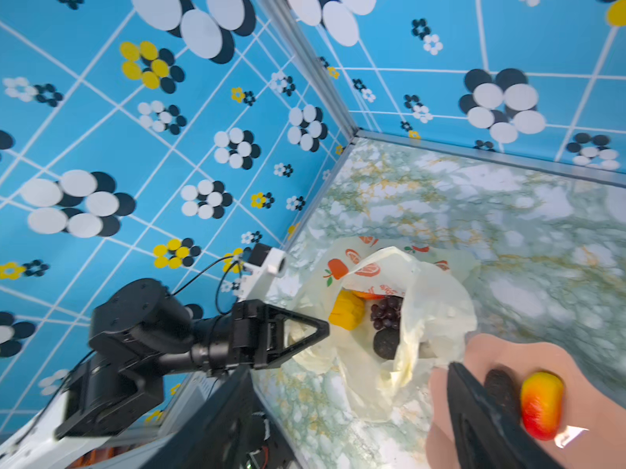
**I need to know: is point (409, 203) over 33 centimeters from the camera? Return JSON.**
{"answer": true}

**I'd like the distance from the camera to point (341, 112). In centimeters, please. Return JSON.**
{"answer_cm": 82.2}

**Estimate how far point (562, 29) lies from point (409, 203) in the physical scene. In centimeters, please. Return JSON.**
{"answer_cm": 37.8}

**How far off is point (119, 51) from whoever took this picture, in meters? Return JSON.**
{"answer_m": 0.511}

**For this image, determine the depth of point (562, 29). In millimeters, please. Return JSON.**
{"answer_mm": 313}

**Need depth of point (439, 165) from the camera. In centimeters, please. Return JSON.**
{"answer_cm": 61.2}

